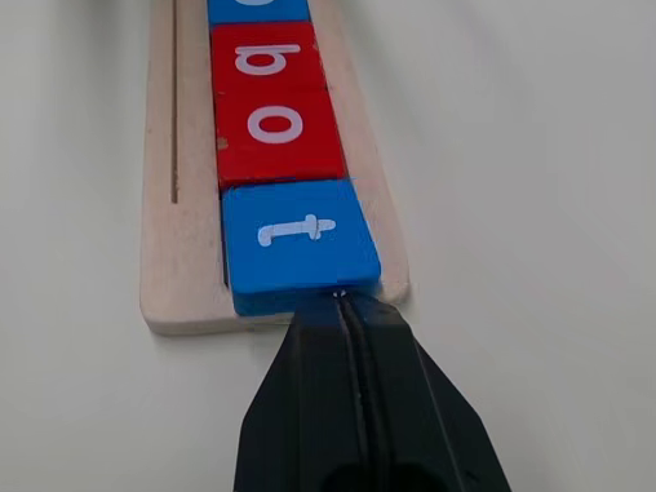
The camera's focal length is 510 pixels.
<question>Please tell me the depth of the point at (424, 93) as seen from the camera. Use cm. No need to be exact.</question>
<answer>16 centimeters</answer>
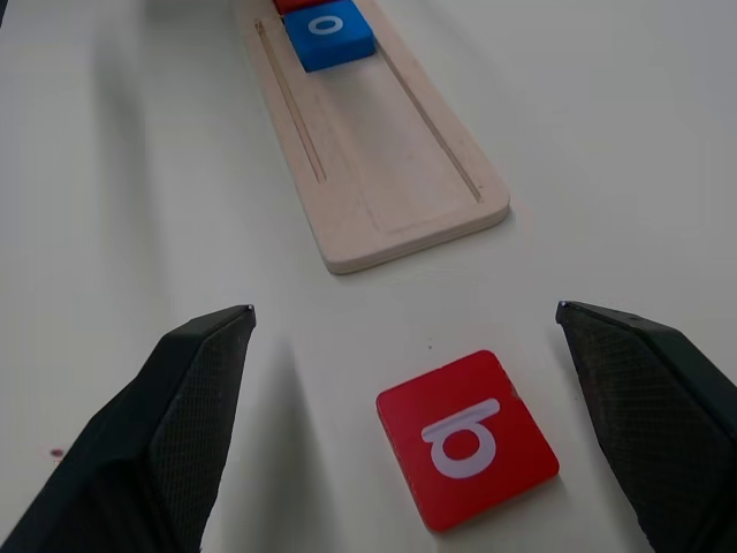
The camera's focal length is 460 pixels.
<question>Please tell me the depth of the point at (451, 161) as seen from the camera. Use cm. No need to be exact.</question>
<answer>15 centimeters</answer>
